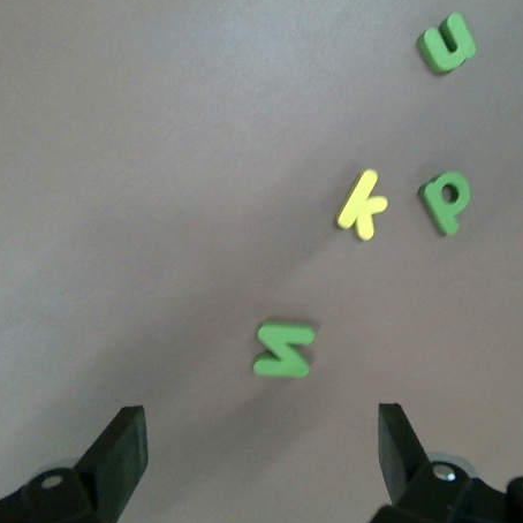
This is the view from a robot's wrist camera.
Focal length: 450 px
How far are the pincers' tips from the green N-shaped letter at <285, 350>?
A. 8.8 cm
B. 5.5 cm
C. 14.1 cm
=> A
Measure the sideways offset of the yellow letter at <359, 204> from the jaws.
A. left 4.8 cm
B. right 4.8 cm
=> B
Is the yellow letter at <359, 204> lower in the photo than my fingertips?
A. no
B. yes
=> A
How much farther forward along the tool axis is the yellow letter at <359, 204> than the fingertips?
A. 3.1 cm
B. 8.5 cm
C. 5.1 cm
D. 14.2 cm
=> B
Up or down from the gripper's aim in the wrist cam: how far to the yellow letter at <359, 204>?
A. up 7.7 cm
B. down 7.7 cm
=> A
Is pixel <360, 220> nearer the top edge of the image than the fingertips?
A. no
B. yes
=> B
